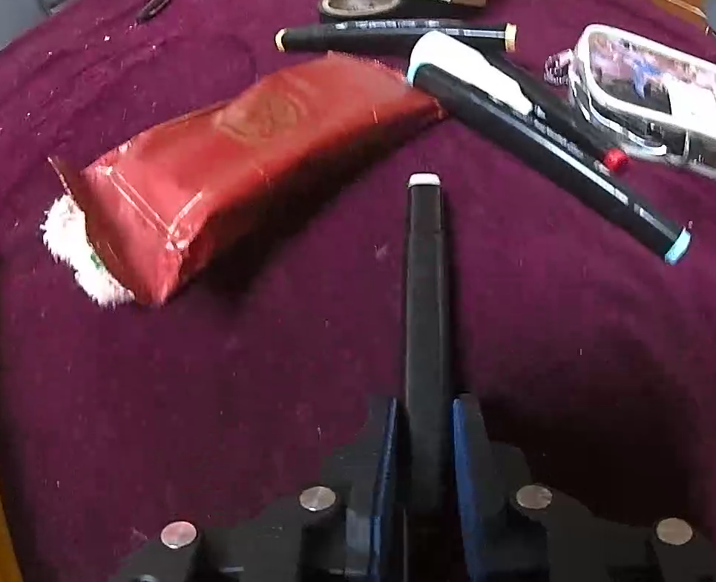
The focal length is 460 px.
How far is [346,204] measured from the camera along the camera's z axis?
0.182m

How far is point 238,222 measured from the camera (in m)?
0.152

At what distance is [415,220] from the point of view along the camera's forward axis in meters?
0.162

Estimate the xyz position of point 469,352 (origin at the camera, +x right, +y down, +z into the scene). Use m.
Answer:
(0.035, 0.020, 0.142)

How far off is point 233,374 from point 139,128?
0.175 meters

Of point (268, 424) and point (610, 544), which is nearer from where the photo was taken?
point (610, 544)

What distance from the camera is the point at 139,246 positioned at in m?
0.138

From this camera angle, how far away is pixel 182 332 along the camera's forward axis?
158mm

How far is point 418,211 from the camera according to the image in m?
0.163

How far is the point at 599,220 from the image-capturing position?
0.540 ft

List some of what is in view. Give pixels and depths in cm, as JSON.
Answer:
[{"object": "maroon fuzzy tablecloth", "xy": [688, 385], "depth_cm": 12.3}, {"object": "black marker", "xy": [426, 266], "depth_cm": 15.0}]

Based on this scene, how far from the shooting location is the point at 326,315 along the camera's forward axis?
155 millimetres

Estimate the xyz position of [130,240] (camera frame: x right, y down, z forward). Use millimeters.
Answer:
(-77, -16, 140)

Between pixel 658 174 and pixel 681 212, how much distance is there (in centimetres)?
2.5

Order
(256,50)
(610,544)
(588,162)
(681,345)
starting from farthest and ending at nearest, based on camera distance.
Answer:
(256,50), (588,162), (681,345), (610,544)

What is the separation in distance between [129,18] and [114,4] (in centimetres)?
8.7

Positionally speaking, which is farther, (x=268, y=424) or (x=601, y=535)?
(x=268, y=424)

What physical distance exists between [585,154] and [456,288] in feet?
0.261
